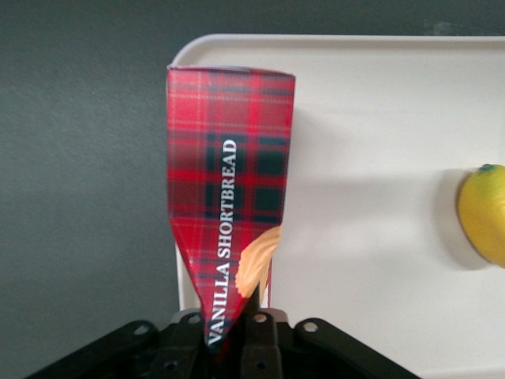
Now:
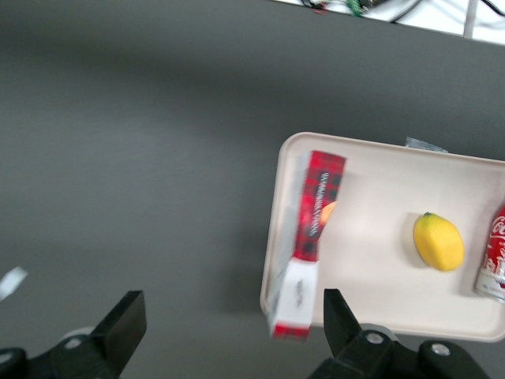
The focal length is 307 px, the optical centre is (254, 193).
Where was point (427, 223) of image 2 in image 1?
[489, 189]
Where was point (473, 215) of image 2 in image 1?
out of view
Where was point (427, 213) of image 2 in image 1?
[485, 167]
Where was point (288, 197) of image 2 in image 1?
hidden
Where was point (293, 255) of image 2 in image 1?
hidden
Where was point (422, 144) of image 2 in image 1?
[456, 29]
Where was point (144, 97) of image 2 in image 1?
out of view
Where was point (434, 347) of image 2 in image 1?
on the gripper
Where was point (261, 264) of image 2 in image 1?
hidden
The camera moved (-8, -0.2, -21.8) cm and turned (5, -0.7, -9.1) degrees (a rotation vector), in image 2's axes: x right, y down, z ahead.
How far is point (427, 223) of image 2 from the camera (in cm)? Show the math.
Same point in image 1: (489, 189)
Lens distortion: small
Without the rotation = (489, 189) rotated by (-5, 0.7, 9.1) degrees = (492, 254)
Shift in x = 492 - 427 = 65 px
Pixels from centre = 492 - 254 = 238 px
Depth = (focal length * move right - pixels from centre * move ahead) / shift = (307 * (-8) - 238 * (-21.8)) / 65 = (-2456 - (-5188.4)) / 65 = 2732.4 / 65 = 42.0 cm
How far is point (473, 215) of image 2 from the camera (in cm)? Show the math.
Same point in image 1: out of view, so can't triangulate
Estimated depth ~ 45.1 cm
